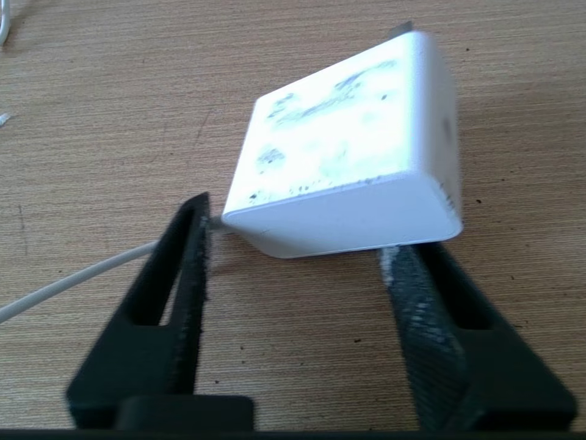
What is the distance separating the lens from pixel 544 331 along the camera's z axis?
110mm

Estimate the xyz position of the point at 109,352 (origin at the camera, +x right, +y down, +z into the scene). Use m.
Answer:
(-0.035, 0.025, 0.072)

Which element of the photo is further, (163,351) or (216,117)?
(216,117)

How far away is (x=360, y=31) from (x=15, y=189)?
143 mm

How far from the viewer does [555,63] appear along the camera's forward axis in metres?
0.15

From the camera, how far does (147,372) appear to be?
7.0 cm

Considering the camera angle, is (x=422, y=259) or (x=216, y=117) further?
(x=216, y=117)

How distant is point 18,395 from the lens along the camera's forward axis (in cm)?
10.0

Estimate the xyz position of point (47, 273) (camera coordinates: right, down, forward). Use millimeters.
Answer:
(-76, 17, 117)

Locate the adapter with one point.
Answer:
(351, 159)

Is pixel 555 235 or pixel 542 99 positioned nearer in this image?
pixel 555 235

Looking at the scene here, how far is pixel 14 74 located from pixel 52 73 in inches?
0.70

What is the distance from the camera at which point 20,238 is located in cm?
12.3

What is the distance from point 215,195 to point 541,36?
13.9 cm

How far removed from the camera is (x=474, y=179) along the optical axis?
135mm

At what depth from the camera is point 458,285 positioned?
9.6 cm

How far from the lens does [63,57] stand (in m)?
0.16

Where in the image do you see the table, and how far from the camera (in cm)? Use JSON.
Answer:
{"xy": [53, 184], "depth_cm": 13.3}

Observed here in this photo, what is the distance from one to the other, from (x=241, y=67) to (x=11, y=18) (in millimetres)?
121
